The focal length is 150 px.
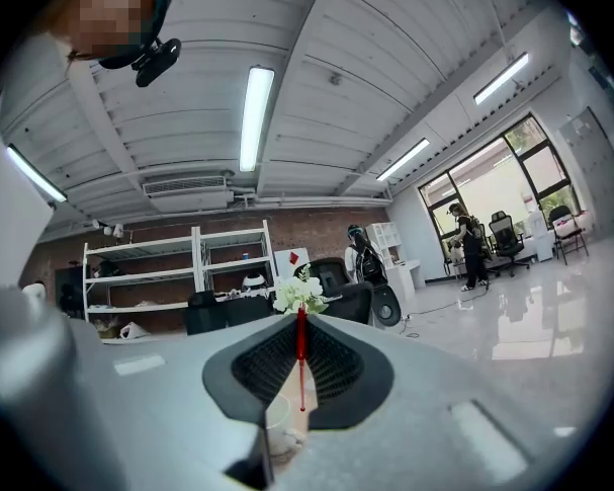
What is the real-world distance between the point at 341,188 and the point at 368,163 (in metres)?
0.93

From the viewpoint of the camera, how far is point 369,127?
71.92 inches

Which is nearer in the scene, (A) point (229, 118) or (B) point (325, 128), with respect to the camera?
(A) point (229, 118)

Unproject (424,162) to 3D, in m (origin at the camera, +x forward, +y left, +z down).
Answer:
(2.899, -2.872, -1.988)

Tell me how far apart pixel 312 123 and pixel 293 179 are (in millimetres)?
1225

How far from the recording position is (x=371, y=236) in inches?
138.17

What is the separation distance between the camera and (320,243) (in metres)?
3.17

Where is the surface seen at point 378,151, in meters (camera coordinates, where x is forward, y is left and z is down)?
(2.297, -1.283, -1.657)

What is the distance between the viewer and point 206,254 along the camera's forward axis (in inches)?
87.30

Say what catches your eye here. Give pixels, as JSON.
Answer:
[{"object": "stick", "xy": [301, 338]}, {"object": "cup", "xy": [278, 424]}]

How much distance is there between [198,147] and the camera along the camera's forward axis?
4.923ft

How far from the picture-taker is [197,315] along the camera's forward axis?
1304mm

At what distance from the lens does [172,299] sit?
73.88 inches

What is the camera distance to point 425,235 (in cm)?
332.2

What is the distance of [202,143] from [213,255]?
1.72m

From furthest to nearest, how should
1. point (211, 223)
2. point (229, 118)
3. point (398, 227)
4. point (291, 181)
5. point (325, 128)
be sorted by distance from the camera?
point (398, 227) > point (291, 181) > point (211, 223) > point (325, 128) > point (229, 118)

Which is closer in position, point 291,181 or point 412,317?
point 412,317

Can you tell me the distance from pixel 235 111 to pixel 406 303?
4026 millimetres
